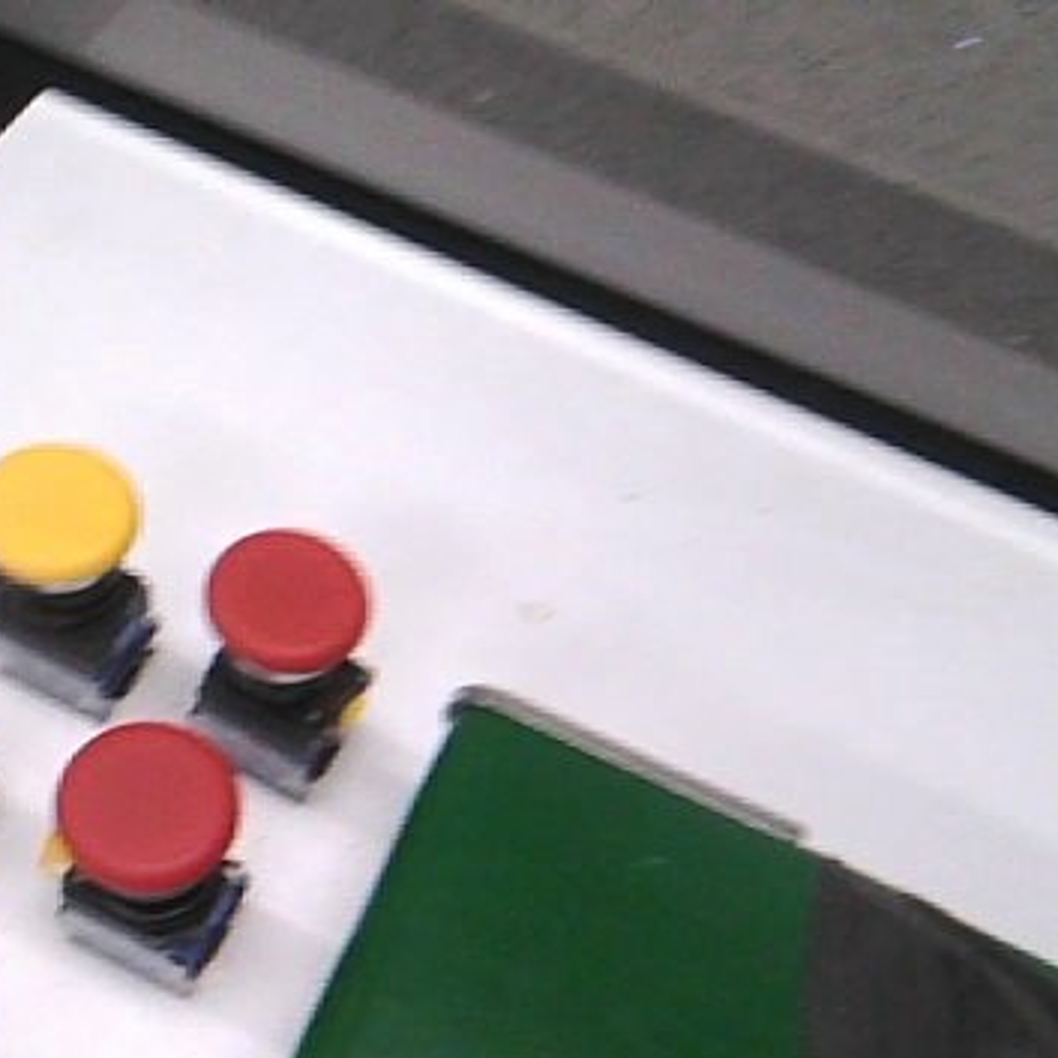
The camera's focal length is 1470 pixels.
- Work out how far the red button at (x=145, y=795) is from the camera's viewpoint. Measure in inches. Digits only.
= 11.7
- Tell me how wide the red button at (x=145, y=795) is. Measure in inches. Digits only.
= 1.4
